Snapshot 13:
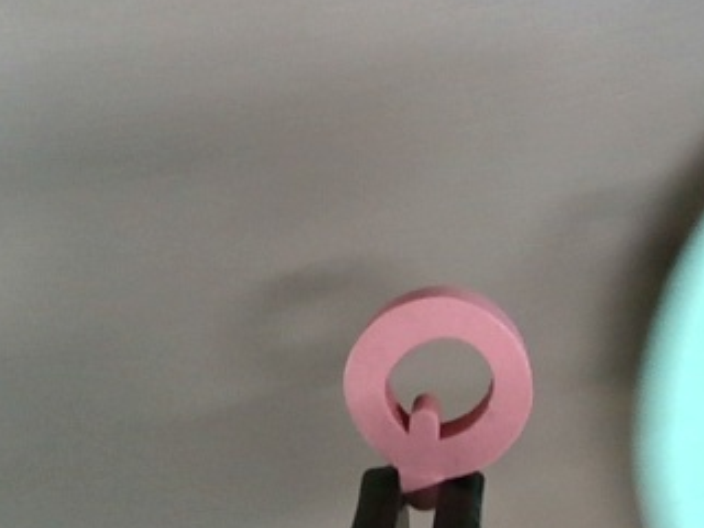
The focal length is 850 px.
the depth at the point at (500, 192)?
around 8.3 inches

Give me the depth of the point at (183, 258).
around 8.7 inches

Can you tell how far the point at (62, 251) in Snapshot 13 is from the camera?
around 8.8 inches

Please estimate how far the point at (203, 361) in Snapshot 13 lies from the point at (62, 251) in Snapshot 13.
around 1.7 inches

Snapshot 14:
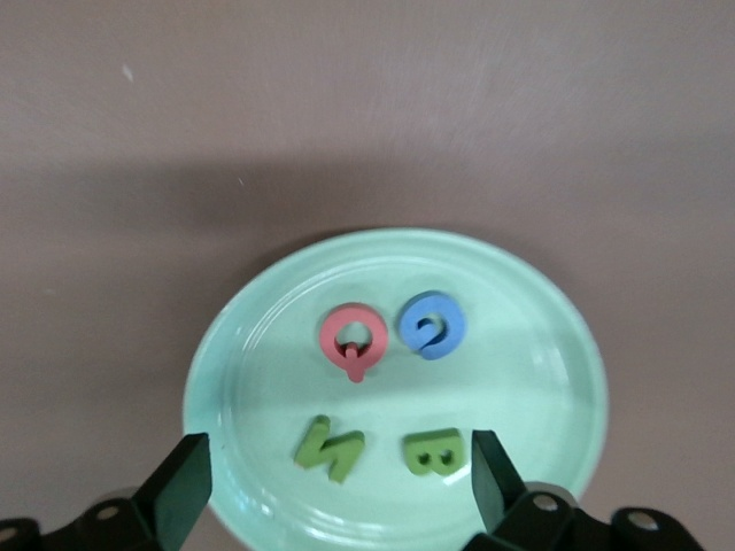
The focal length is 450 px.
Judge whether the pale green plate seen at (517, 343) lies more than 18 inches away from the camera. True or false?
false

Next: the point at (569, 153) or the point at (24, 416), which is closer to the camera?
the point at (569, 153)

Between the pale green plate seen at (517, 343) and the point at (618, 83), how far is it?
around 4.9 inches

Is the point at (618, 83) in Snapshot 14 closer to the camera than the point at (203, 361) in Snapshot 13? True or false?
true

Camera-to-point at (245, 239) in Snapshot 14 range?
around 8.1 inches

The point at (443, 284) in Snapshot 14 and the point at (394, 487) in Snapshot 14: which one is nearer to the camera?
the point at (443, 284) in Snapshot 14

